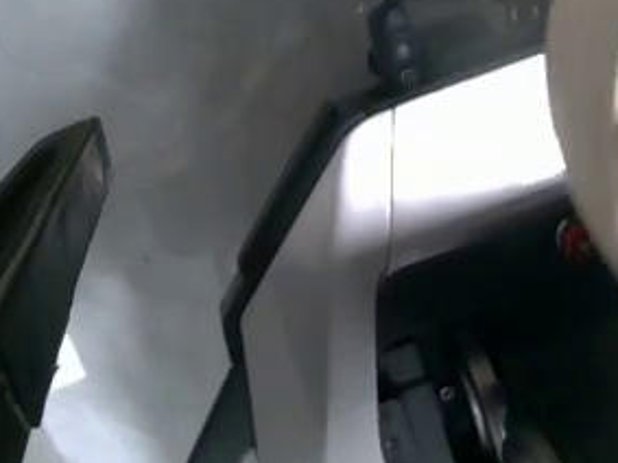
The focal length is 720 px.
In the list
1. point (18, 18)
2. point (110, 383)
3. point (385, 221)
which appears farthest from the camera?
point (110, 383)

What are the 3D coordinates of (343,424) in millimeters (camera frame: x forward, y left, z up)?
(472, -23, -124)

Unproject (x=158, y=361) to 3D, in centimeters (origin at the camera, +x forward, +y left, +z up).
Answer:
(70.8, 14.4, -12.4)

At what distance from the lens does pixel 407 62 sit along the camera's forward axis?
1.399 feet

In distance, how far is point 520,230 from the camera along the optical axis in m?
0.437

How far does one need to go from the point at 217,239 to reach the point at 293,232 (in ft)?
0.821

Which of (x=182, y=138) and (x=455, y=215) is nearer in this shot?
(x=455, y=215)

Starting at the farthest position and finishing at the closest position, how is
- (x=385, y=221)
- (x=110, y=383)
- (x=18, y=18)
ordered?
(x=110, y=383) → (x=18, y=18) → (x=385, y=221)

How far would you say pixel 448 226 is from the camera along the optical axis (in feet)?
1.406

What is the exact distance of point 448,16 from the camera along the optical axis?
41.8 cm

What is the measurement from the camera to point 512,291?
1.494 ft

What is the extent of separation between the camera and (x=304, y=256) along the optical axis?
0.431 meters

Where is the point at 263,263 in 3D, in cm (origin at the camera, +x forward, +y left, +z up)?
(44.7, 2.8, -1.9)

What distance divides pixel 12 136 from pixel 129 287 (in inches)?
6.72

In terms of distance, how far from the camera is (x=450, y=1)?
0.415m

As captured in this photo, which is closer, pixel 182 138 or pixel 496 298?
pixel 496 298

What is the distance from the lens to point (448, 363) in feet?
1.713

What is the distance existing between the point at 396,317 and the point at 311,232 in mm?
80

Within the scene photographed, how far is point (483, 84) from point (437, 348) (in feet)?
0.667

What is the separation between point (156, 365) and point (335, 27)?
36.4 cm

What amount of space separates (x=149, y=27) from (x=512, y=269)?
35.1cm

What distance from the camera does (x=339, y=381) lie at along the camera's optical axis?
460 millimetres
